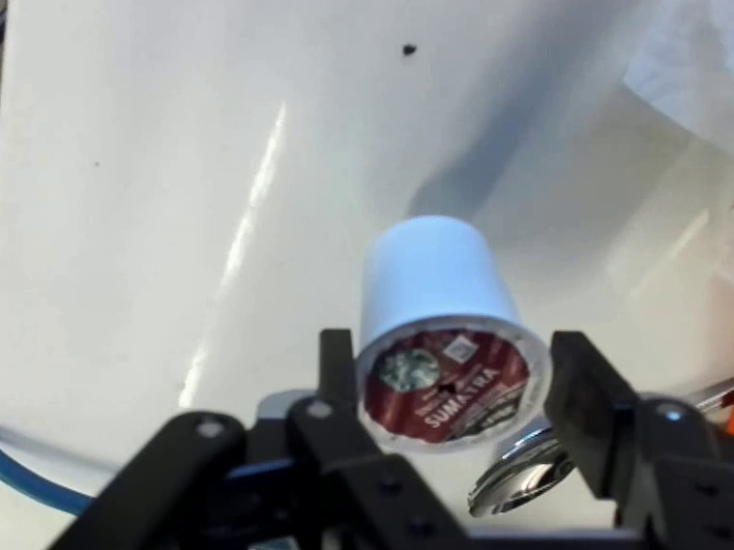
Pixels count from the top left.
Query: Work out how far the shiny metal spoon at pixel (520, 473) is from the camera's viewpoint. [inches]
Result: That's 11.0 inches.
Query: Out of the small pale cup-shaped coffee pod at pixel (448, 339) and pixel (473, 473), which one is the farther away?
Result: Pixel (473, 473) is the farther one.
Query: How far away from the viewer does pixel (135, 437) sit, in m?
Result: Its depth is about 0.269 metres.
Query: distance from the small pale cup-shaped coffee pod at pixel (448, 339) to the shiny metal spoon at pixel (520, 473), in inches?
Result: Roughly 5.7 inches in a straight line.
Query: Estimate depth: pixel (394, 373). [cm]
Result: Close to 16.2 centimetres.
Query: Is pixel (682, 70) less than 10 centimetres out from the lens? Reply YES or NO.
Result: NO
